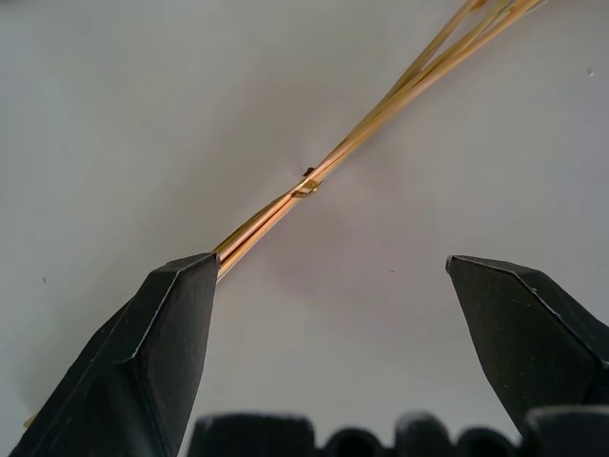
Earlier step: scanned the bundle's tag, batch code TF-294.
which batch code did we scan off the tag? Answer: The scanned batch code was TF-294.
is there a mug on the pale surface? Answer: No, there's no mug in view.
Camera distance of the point at (319, 281), in centimeters? Just the number. Answer: 13.1
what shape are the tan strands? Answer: long, thin and mostly straight
If you measured from the camera, would the spot at (314, 180) or the point at (172, 334) be closer? Answer: point at (172, 334)
How far does the point at (507, 289) sit from the spot at (314, 180), in centimeters? Just the number. Answer: 7.6
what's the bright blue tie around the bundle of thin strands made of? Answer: The tie around the strands isn't bright blue, it's a brownish gold, and I can't tell for sure what it's made of.
